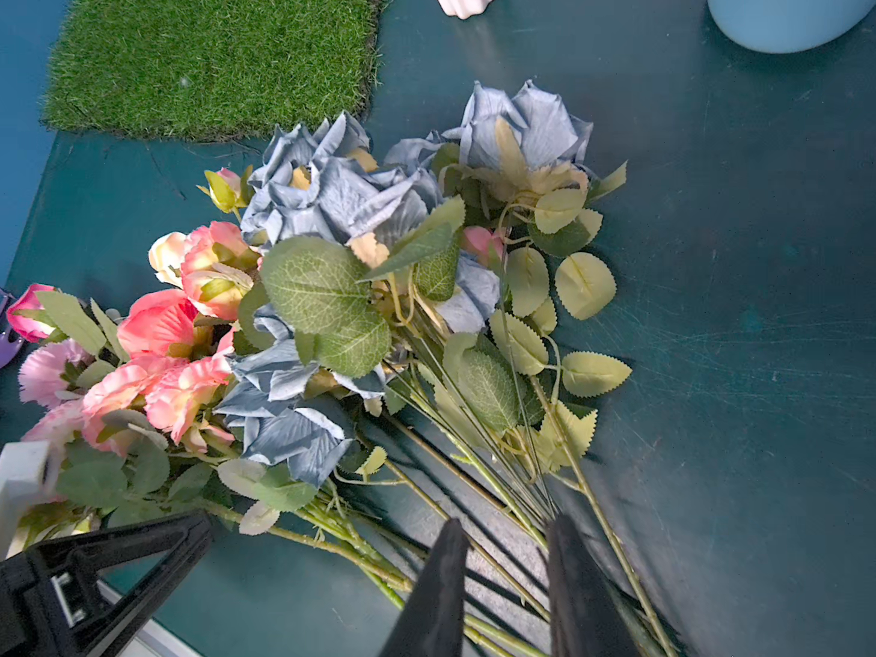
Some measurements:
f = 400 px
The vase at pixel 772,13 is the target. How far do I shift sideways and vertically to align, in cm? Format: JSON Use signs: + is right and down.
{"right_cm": 15.8, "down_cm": -13.1}
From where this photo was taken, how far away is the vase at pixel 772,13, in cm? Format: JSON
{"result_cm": 23.5}
